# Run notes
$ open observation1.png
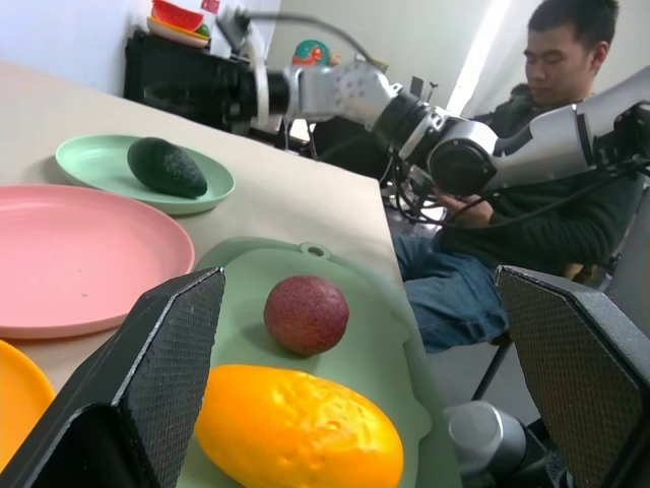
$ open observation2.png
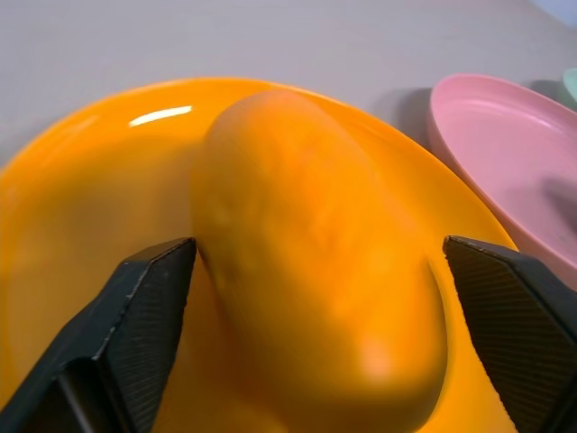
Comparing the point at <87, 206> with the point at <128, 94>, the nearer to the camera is the point at <87, 206>.
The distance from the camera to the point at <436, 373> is 83mm.
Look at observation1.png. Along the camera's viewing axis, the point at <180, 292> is 76mm out.
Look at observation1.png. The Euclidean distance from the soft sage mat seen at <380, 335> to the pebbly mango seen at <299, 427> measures 167mm.
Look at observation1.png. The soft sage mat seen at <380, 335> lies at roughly 336mm from the camera.
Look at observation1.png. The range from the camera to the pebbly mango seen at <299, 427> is 180mm.
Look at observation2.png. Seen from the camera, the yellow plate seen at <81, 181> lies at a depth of 134mm.
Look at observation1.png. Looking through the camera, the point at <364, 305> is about 368mm away.
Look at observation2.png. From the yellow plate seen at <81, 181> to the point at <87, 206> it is 11mm.
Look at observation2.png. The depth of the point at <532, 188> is 222mm.
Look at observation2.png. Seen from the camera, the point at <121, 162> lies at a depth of 145mm.
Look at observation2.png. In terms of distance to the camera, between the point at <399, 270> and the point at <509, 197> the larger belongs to the point at <509, 197>.
